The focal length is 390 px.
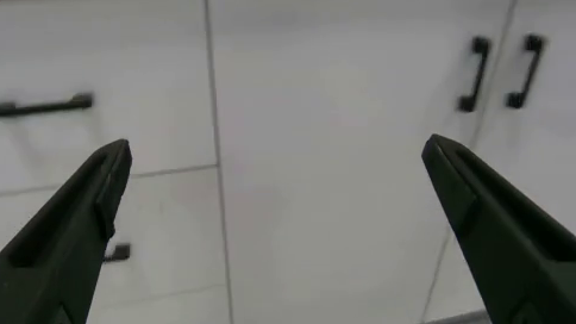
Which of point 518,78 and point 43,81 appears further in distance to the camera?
point 518,78

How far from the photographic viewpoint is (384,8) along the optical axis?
0.480 m

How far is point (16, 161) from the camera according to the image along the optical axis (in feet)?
1.433

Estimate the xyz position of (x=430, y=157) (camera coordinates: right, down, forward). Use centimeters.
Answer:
(4.5, -0.1, 12.8)

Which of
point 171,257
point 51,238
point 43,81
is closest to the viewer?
point 51,238

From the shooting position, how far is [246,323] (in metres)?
0.665

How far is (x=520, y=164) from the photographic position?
2.225 ft

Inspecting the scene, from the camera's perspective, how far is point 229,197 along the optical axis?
1.768ft

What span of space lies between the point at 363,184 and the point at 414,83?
159 millimetres

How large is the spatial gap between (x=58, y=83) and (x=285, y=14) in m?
0.265

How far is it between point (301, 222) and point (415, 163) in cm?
19.4

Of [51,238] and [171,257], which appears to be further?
[171,257]

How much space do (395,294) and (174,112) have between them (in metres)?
0.536

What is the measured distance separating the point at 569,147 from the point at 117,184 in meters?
0.780

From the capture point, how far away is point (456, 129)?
0.601 meters

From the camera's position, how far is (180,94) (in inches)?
17.95

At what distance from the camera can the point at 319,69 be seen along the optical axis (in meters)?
0.493

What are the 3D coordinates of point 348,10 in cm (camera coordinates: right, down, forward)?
(6.8, -17.6, 46.6)

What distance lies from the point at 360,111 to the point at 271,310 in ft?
1.217

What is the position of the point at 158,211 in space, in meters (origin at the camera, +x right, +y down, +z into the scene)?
(-0.178, 0.067, 0.518)

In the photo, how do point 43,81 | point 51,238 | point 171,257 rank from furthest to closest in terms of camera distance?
point 171,257 > point 43,81 > point 51,238

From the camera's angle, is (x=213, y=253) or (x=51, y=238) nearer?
(x=51, y=238)

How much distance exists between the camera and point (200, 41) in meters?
0.435
